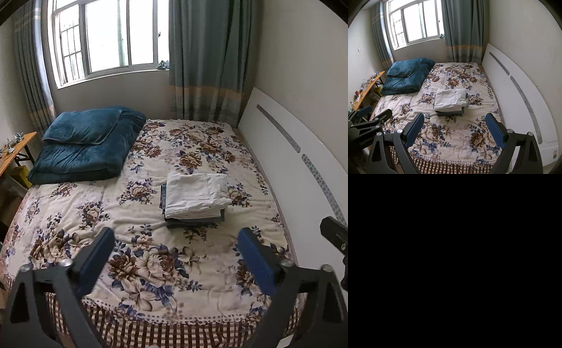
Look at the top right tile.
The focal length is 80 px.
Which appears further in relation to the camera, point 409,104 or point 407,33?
point 407,33

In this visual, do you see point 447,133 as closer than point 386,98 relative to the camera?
Yes

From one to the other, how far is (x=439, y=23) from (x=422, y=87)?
1.695m

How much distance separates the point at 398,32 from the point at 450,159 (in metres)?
2.984

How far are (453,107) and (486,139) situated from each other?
504mm

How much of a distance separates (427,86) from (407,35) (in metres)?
1.696

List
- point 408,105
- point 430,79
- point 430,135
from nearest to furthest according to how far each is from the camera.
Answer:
1. point 430,135
2. point 408,105
3. point 430,79

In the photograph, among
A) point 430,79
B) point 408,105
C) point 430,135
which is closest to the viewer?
point 430,135

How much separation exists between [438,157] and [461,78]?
1229 millimetres

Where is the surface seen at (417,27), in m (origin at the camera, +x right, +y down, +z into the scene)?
(-0.937, -1.700, 1.552)

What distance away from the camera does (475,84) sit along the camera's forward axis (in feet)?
4.262

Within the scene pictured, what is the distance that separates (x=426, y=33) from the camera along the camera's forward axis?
168.8 cm

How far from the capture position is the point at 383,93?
117.1 centimetres

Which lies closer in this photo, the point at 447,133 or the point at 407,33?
the point at 447,133

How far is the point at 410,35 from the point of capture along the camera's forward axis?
1.661 meters

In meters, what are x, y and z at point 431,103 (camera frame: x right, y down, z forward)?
(-0.273, 0.167, 1.059)

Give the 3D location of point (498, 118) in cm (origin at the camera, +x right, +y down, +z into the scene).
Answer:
(56.2, 33.3, 83.4)

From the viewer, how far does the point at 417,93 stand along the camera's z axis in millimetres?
1210

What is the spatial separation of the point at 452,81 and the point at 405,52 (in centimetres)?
157.3

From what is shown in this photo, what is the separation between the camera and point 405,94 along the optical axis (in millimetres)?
1203

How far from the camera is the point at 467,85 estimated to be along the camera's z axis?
1291 millimetres

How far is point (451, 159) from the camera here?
22.49 inches

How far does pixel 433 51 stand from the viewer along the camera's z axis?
6.102 feet
